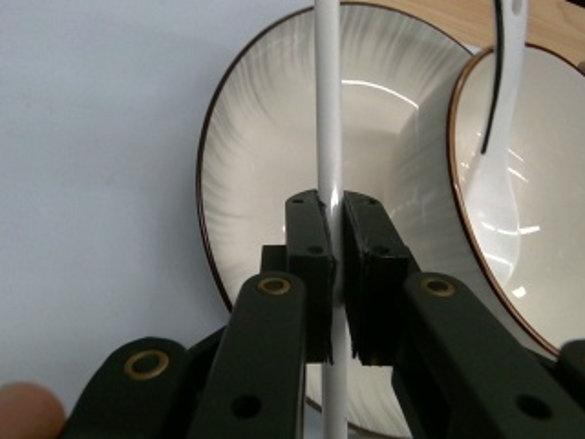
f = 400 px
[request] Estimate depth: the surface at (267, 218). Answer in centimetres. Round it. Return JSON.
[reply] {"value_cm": 16}
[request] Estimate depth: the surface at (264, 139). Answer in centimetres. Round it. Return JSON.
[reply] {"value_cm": 17}
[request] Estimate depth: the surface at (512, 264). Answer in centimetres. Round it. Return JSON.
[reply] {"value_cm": 18}
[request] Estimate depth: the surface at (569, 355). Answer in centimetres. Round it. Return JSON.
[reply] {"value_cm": 6}
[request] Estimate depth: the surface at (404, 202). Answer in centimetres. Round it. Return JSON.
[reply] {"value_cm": 13}
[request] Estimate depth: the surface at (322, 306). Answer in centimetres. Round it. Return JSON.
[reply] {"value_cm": 8}
